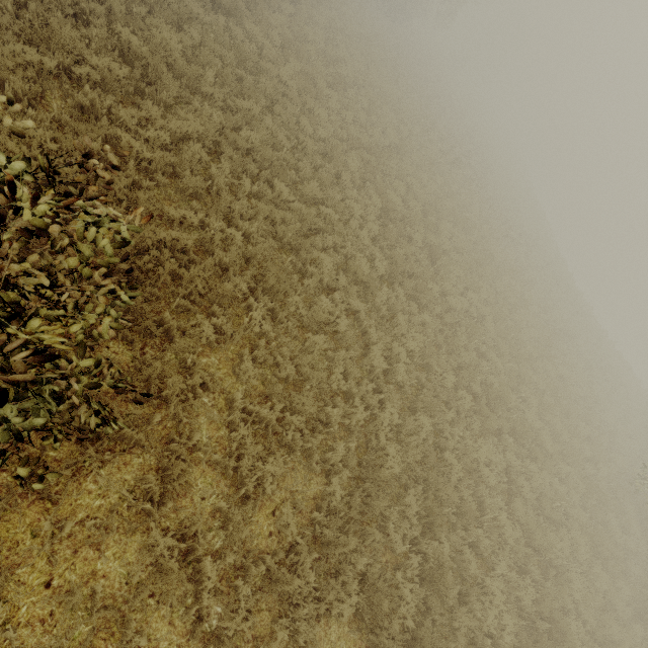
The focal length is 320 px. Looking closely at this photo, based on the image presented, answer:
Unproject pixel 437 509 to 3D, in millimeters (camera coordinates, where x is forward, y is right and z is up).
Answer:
(5973, 2100, -3425)

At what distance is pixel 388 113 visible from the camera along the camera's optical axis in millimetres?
16625

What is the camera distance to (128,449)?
3787mm

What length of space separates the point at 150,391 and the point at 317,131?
10.1m

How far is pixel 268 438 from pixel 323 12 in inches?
884

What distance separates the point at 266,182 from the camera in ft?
24.2

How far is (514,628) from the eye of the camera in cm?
606

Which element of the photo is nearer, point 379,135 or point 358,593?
point 358,593

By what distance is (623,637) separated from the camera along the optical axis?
8.09 meters

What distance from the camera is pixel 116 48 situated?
647 centimetres

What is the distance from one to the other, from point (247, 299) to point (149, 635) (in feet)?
15.3

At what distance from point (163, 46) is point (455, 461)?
36.8ft

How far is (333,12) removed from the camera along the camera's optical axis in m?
18.5

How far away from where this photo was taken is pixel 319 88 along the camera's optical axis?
1197 centimetres

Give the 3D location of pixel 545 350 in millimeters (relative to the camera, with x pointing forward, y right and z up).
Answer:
(14844, 10135, -1229)

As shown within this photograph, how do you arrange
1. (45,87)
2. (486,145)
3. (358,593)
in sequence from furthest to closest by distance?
(486,145), (45,87), (358,593)

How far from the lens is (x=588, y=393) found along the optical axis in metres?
15.9

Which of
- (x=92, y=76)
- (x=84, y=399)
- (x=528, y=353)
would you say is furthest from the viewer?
(x=528, y=353)

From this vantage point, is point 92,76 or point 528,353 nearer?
point 92,76

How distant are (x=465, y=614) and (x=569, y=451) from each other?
337 inches

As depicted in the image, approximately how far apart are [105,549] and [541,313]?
20.6m

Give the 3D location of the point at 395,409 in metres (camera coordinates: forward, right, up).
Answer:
(6.83, 1.50, -1.80)

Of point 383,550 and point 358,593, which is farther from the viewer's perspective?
point 383,550
